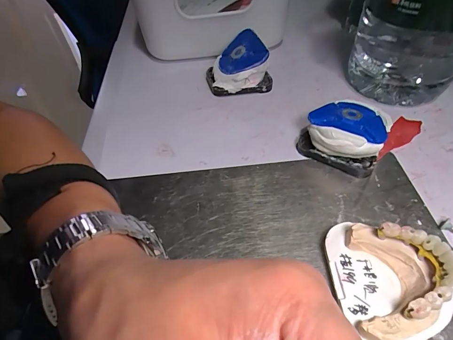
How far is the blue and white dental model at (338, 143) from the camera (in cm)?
27.3
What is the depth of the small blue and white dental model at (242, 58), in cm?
34.5
